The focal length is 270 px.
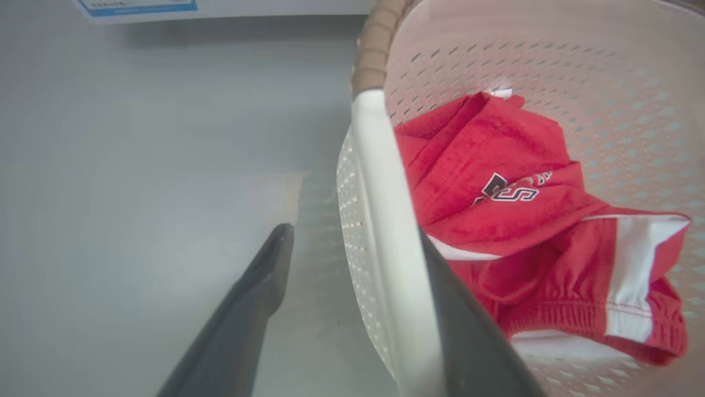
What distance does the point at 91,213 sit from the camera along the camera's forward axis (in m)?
0.18

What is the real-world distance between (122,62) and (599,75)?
0.37 metres

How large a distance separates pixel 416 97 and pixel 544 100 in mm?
144

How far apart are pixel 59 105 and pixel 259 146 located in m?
0.14

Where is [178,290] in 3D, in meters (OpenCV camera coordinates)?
(-0.125, 0.056, 0.193)

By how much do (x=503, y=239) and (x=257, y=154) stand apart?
7.36 inches

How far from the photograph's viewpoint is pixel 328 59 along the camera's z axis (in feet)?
0.76

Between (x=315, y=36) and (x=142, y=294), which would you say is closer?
(x=142, y=294)

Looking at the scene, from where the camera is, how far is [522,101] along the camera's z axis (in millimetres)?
205

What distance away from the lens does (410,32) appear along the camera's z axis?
0.12m

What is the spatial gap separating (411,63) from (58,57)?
0.822ft

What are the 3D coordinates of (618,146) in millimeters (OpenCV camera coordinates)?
(236, -59, 231)

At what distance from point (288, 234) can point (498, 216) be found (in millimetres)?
139

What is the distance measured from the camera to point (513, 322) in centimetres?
17.3

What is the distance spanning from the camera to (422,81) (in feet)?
0.55

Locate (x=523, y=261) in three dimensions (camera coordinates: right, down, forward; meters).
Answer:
(0.113, 0.032, 0.177)

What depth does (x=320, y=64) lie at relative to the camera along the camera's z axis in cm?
23.0

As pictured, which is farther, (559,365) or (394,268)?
(559,365)

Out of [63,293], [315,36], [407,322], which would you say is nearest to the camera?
[407,322]

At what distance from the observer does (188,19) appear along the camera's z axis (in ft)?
0.68

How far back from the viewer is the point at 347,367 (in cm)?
22.0

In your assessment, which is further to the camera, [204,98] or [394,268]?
[204,98]

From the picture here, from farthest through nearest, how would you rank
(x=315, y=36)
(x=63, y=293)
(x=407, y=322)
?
(x=315, y=36) → (x=63, y=293) → (x=407, y=322)
